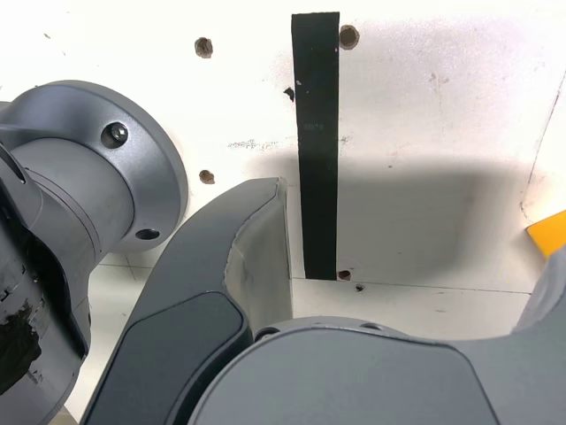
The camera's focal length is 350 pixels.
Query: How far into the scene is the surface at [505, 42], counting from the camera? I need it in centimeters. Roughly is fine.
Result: 14 centimeters.
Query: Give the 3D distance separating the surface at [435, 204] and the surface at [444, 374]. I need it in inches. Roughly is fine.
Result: 6 inches.
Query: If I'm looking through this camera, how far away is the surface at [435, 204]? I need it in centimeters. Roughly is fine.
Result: 18 centimeters.
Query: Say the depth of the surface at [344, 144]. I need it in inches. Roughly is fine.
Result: 7 inches.
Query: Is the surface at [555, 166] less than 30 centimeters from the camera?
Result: Yes.
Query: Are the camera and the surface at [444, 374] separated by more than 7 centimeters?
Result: No.
